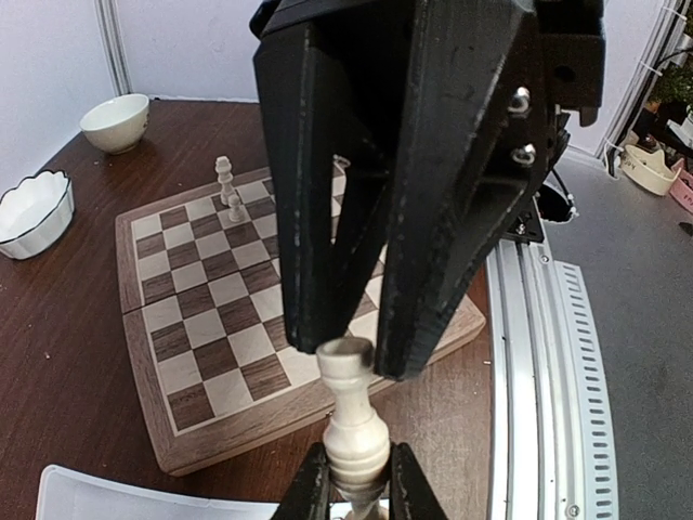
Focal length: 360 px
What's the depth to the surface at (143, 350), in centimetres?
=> Roughly 25.5 centimetres.
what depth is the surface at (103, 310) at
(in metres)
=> 0.299 metres.
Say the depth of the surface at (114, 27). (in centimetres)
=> The surface at (114, 27) sits about 51.6 centimetres away.
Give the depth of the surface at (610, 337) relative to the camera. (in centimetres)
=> Approximately 32.6 centimetres.
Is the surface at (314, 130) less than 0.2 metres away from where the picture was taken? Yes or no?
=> Yes
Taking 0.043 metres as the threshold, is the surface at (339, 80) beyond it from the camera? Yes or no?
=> Yes
